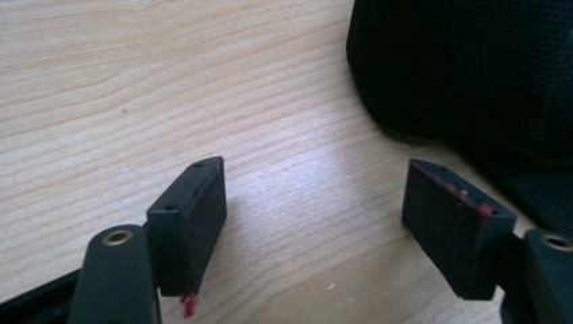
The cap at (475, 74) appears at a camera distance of 13.0 cm.
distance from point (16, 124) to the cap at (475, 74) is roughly 23.0 cm
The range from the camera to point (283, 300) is 13.1 cm.
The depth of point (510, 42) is 11.6 cm.
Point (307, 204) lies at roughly 15.4 cm from the camera.
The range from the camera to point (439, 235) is 9.5 cm.
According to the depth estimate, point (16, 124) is 15.6 cm from the camera.
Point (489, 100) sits 13.3 cm from the camera.
